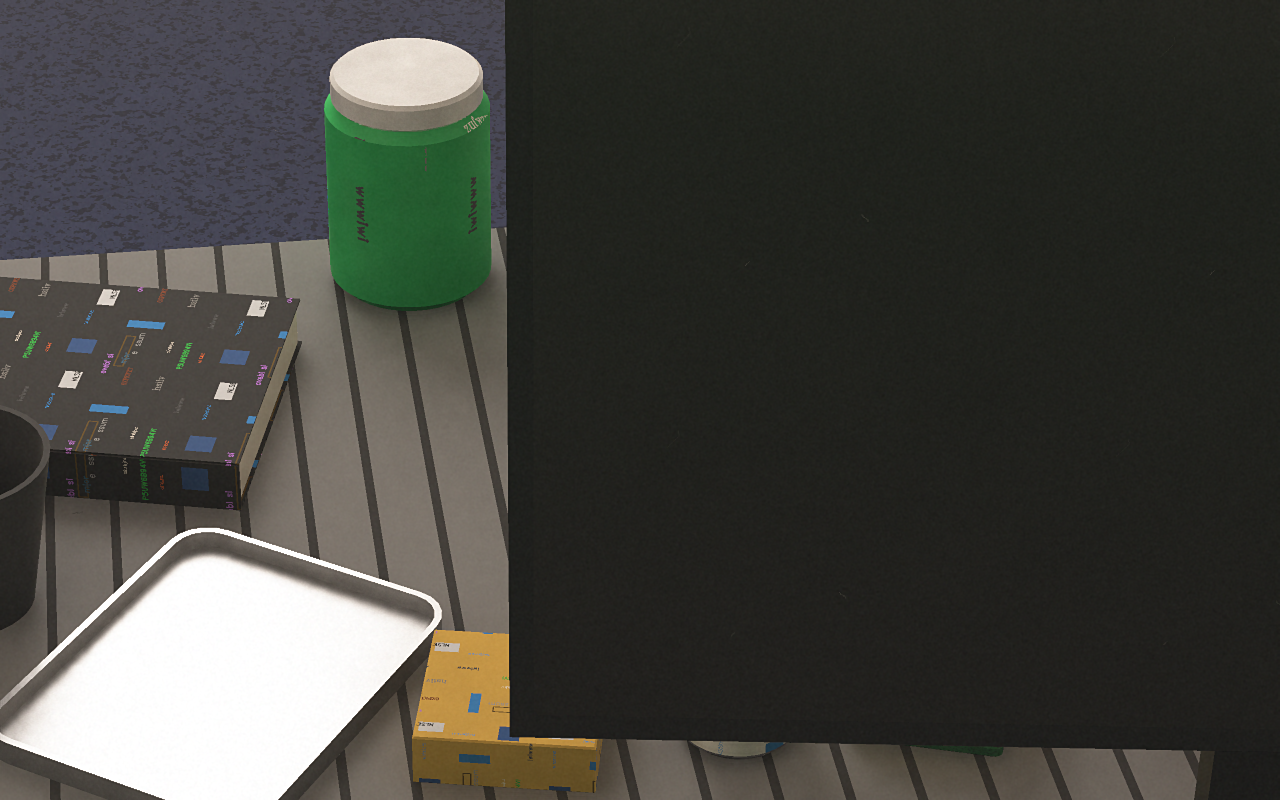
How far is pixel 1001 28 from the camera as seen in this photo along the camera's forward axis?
3.635ft

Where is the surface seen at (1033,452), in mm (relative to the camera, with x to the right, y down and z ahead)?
(137, 18, 1199)

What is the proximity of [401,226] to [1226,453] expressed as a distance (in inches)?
25.74

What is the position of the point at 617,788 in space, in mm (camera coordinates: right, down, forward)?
(-10, 166, 1470)

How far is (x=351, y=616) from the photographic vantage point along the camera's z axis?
156.4cm

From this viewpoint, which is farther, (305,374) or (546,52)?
(305,374)

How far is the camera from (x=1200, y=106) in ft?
3.683

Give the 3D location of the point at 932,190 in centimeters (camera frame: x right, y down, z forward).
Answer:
(9.7, -7.0, 114.1)

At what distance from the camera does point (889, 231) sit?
115.0 cm

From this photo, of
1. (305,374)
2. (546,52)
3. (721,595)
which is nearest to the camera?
(546,52)

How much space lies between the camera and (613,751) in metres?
1.491

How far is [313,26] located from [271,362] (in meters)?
1.800

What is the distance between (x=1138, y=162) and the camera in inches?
44.67

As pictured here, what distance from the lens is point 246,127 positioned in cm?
327.8

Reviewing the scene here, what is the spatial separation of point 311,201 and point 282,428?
148.5 cm

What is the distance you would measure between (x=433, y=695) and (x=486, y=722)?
0.030 meters

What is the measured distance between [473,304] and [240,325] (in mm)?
134

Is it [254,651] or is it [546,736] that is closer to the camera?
[546,736]

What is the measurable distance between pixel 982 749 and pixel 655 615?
29.7 centimetres

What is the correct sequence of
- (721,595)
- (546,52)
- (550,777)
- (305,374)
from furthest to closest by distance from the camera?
(305,374), (550,777), (721,595), (546,52)

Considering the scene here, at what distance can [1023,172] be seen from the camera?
1137 millimetres

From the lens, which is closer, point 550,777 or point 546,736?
point 546,736

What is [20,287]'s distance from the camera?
1752 mm
